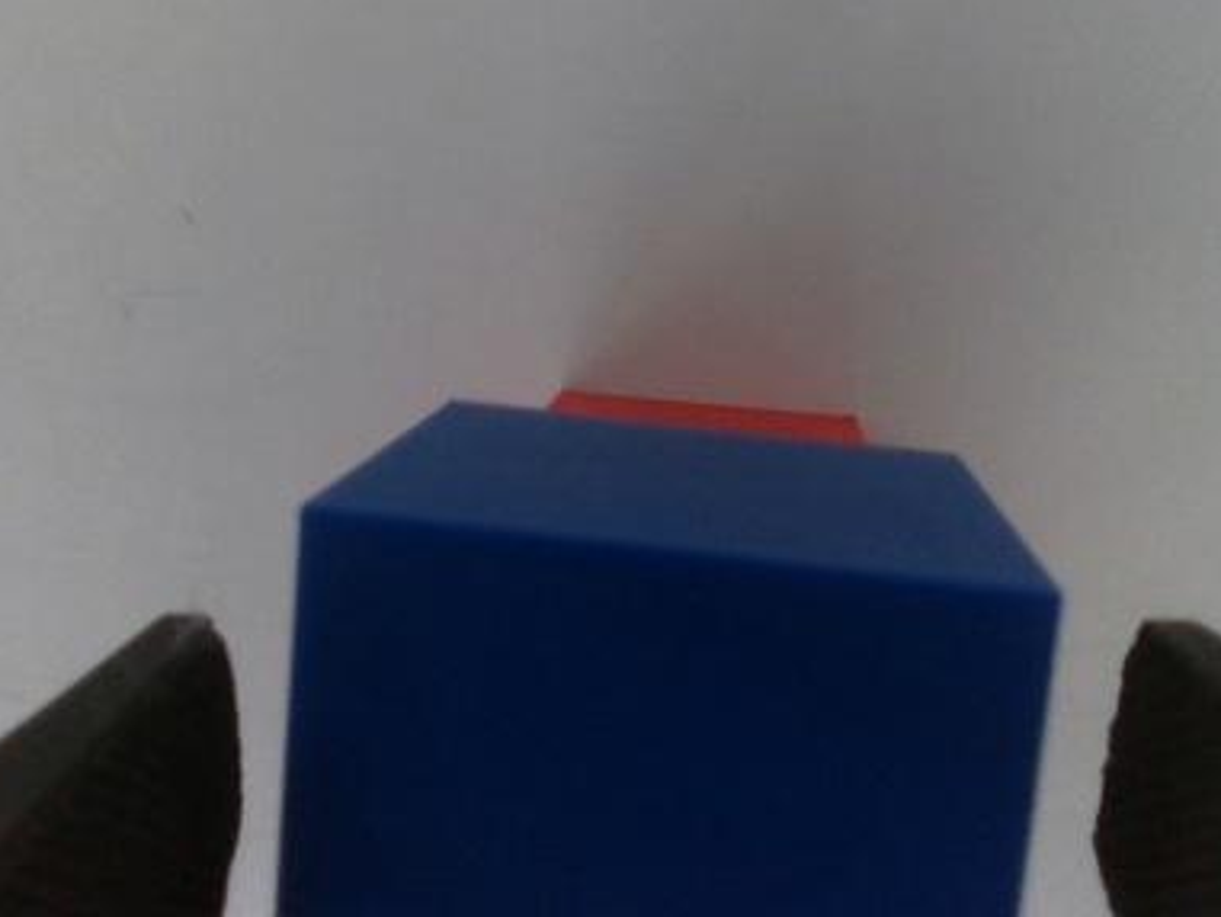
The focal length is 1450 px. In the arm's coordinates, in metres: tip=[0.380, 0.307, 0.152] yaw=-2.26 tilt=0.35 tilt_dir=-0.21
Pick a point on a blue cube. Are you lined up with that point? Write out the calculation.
Blue cube: at (664, 678)
Where the gripper would land: (691, 659)
Offset right in the picture ≈ -0.002 m
Offset up in the picture ≈ -0.002 m
Picture right, in the arm's axes = (cos(yaw), sin(yaw)) = (cos(-2.26), sin(-2.26)) = (-0.636, -0.772)
Picture up, in the arm's axes = (-sin(yaw), cos(yaw)) = (0.772, -0.636)
Move = offset right * picture right + offset up * picture up = -0.002 * (-0.636, -0.772) + (-0.002) * (0.772, -0.636) = (0.000, 0.003) m
Target = tip + move = (0.380, 0.307) + (0.000, 0.003) = (0.380, 0.310) m
Distance to move = sqrt(0.000^2 + 0.003^2) = 0.003 m
Lined up (within 0.02 m)? 0.003 < 0.02, so yes
